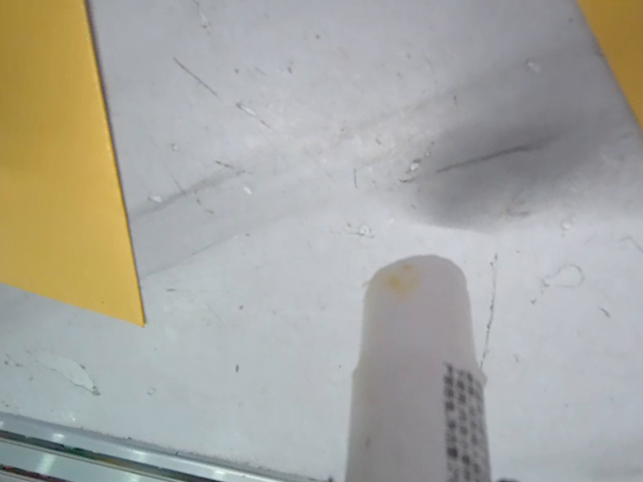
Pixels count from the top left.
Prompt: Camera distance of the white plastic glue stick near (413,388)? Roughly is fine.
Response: approximately 9 centimetres

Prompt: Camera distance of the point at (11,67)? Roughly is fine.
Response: approximately 16 centimetres

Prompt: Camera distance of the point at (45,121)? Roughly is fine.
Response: approximately 17 centimetres

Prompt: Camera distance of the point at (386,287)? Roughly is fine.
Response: approximately 10 centimetres

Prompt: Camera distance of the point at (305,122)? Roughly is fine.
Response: approximately 14 centimetres

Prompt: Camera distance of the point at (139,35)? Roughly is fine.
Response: approximately 14 centimetres

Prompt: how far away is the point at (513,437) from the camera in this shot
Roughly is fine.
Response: approximately 17 centimetres

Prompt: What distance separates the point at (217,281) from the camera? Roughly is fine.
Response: approximately 18 centimetres

